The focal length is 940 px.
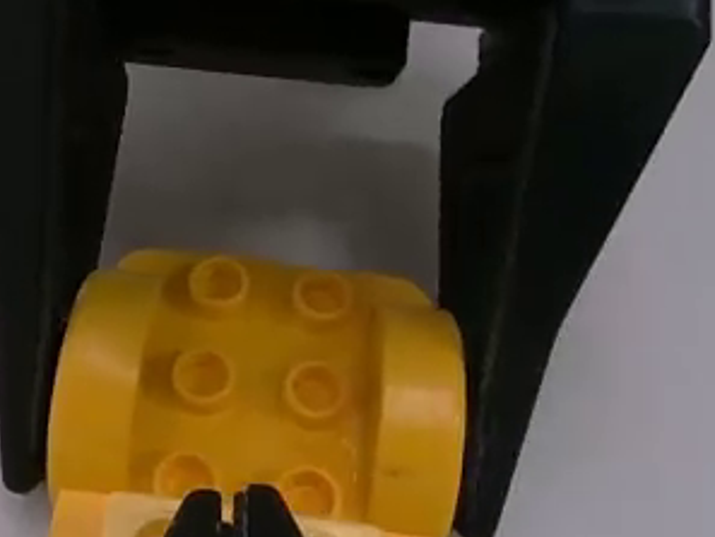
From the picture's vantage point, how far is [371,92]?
0.20 metres

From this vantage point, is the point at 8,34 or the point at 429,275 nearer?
the point at 8,34

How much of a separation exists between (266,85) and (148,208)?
1.58 inches

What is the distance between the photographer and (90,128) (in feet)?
0.45

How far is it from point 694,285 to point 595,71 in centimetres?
7.9

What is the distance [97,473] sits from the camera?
128 mm

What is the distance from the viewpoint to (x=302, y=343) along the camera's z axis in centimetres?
13.9

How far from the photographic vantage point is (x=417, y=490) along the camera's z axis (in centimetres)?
13.0

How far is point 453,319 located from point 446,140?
3.8cm

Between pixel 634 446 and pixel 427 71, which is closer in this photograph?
pixel 634 446

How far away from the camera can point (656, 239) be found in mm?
189

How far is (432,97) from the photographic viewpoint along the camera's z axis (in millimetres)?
201

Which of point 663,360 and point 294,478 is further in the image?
point 663,360

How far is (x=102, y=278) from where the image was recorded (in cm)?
13.6

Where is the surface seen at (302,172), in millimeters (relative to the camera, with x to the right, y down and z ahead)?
(-11, -19, 185)

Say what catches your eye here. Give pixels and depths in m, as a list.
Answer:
- pale yellow brick [133,535]: 0.104 m

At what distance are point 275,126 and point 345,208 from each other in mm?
24

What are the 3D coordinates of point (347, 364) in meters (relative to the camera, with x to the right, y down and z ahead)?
(-0.002, 0.014, 0.138)
